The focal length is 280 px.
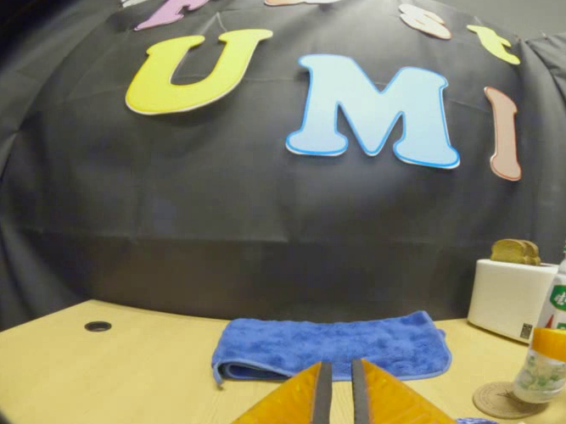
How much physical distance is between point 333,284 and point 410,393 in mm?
489

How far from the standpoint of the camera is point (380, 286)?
550mm

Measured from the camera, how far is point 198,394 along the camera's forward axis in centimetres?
26.3

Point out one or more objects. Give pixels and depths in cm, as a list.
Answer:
- coaster (502, 401): 16.4 cm

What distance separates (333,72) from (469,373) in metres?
0.77

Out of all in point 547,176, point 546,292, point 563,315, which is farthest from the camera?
point 547,176

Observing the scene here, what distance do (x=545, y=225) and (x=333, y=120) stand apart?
66.3 centimetres

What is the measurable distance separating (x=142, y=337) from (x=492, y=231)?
0.83 metres

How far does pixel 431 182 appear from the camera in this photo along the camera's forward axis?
55.5 cm

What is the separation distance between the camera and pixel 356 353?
356mm

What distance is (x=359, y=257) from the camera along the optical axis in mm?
557

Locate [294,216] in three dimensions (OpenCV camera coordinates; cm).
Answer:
(2.2, 1.1, 57.5)

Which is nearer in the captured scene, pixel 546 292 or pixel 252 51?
pixel 546 292

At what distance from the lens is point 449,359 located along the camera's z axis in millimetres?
307

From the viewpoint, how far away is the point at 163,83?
1.864ft

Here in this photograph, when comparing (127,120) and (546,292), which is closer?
(546,292)

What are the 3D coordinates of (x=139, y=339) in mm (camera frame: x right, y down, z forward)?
(-287, 250, 413)

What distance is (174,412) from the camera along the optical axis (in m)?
0.21
